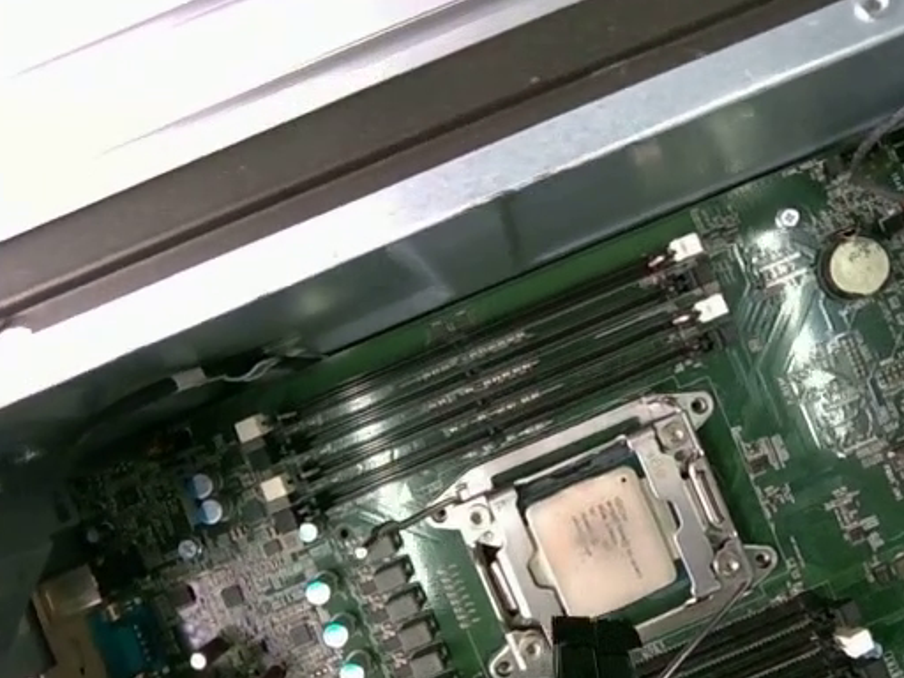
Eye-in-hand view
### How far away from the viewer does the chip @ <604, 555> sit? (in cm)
22.6 centimeters

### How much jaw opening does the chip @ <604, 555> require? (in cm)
3.9 centimeters

